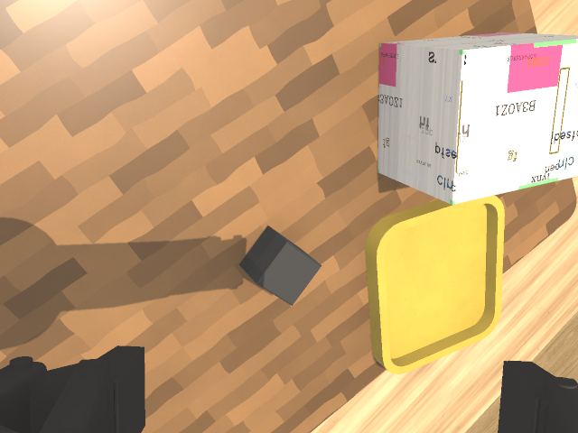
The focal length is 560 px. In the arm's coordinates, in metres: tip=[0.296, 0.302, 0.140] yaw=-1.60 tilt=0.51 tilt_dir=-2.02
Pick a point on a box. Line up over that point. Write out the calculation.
Box: pixel (479, 113)
Where the gripper would land: (157, 193)
Offset right in the image ≈ 0.144 m
Offset up in the image ≈ 0.044 m
Image right, in the arm's axes = (cos(yaw), sin(yaw)) = (cos(-1.60), sin(-1.60)) = (-0.029, -1.000)
Image up, in the arm's axes = (-sin(yaw), cos(yaw)) = (1.000, -0.029)
Move = offset right * image right + offset up * image up = 0.144 * (-0.029, -1.000) + 0.044 * (1.000, -0.029) = (0.040, -0.145) m
New position = tip + move = (0.296, 0.302) + (0.040, -0.145) = (0.336, 0.157) m
Length of the move = sqrt(0.040^2 + (-0.145)^2) = 0.150 m
Lined up to begin with (within 0.02 m)? 0.150 >= 0.02, so no
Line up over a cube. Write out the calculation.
Cube: pixel (279, 265)
Where the gripper would land: (157, 193)
Offset right in the image ≈ 0.057 m
Offset up in the image ≈ -0.039 m
Image right, in the arm's axes = (cos(yaw), sin(yaw)) = (cos(-1.60), sin(-1.60)) = (-0.029, -1.000)
Image up, in the arm's axes = (-sin(yaw), cos(yaw)) = (1.000, -0.029)
Move = offset right * image right + offset up * image up = 0.057 * (-0.029, -1.000) + (-0.039) * (1.000, -0.029) = (-0.041, -0.056) m
New position = tip + move = (0.296, 0.302) + (-0.041, -0.056) = (0.255, 0.246) m
Length of the move = sqrt((-0.041)^2 + (-0.056)^2) = 0.069 m
Lined up to begin with (within 0.02 m)? 0.069 >= 0.02, so no
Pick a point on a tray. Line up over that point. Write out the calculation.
Tray: pixel (433, 280)
Where the gripper would land: (157, 193)
Offset right in the image ≈ 0.187 m
Offset up in the image ≈ -0.085 m
Image right, in the arm's axes = (cos(yaw), sin(yaw)) = (cos(-1.60), sin(-1.60)) = (-0.029, -1.000)
Image up, in the arm's axes = (-sin(yaw), cos(yaw)) = (1.000, -0.029)
Move = offset right * image right + offset up * image up = 0.187 * (-0.029, -1.000) + (-0.085) * (1.000, -0.029) = (-0.090, -0.185) m
New position = tip + move = (0.296, 0.302) + (-0.090, -0.185) = (0.206, 0.117) m
Length of the move = sqrt((-0.090)^2 + (-0.185)^2) = 0.206 m
Lined up to begin with (within 0.02 m)? 0.206 >= 0.02, so no
